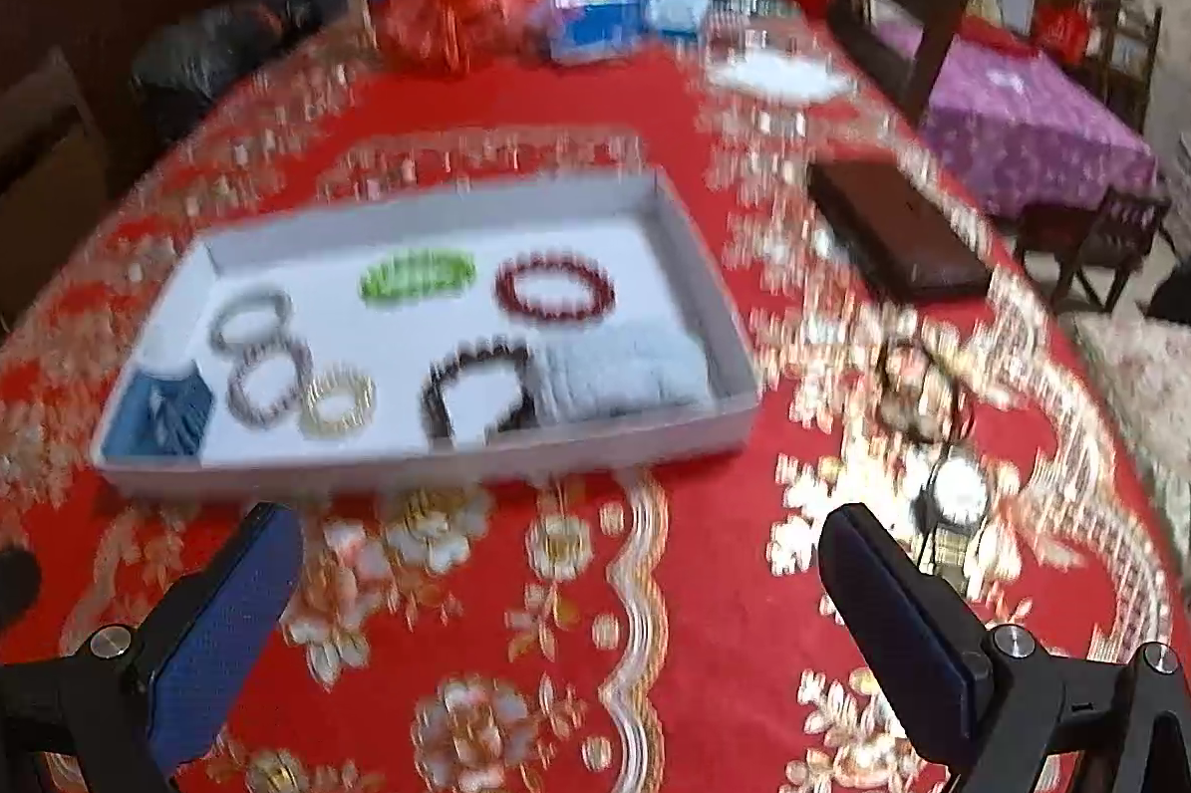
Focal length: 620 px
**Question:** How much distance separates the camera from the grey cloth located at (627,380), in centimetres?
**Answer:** Roughly 25.5 centimetres.

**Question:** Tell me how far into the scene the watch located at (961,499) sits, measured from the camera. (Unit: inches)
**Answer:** Approximately 9.0 inches.

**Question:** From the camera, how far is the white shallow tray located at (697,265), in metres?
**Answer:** Depth: 0.343 metres.

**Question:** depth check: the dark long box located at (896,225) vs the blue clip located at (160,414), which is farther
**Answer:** The dark long box, by depth.

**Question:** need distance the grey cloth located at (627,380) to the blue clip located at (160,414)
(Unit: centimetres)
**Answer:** Around 25.3 centimetres.

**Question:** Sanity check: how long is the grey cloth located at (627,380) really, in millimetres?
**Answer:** Probably 82 millimetres.

